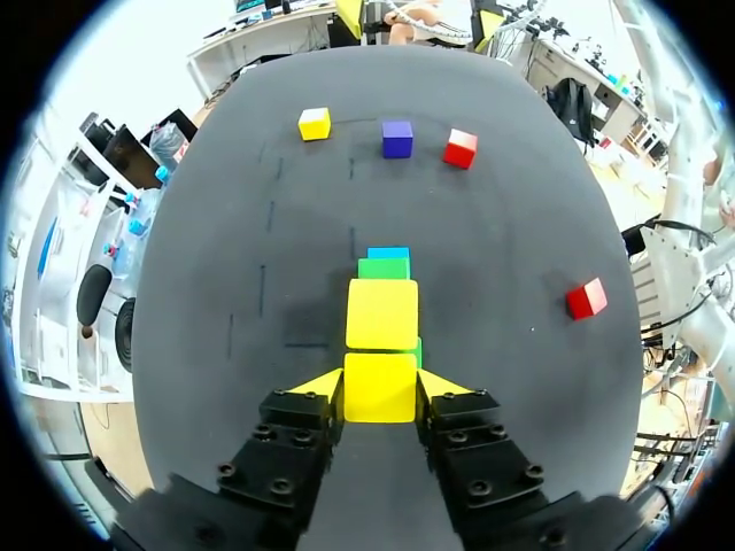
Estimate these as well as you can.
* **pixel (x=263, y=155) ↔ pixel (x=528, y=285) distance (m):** 0.332
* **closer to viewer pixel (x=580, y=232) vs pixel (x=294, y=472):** pixel (x=294, y=472)
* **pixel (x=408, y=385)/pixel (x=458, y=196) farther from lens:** pixel (x=458, y=196)
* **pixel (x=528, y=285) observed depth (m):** 0.196
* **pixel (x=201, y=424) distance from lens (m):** 0.158
